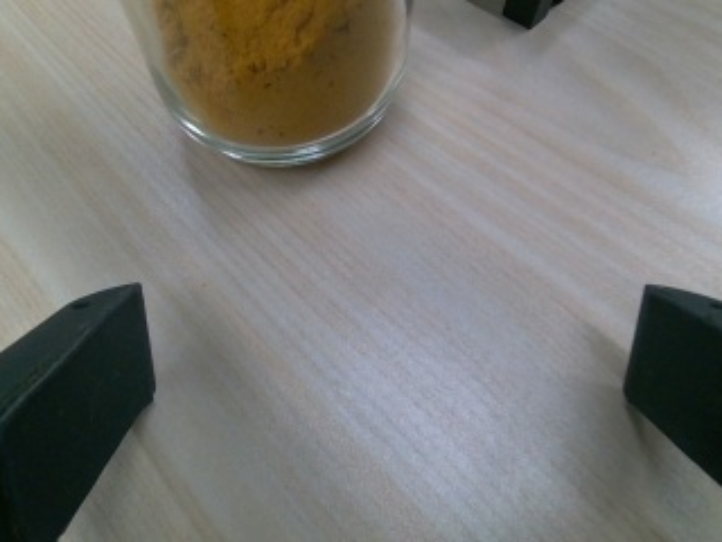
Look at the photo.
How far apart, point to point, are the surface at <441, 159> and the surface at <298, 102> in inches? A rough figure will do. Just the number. 2
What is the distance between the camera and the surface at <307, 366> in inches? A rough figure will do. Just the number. 5
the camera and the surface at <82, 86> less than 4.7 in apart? no
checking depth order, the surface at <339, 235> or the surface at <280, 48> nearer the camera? surface at <280, 48>
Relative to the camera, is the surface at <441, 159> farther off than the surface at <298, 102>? yes
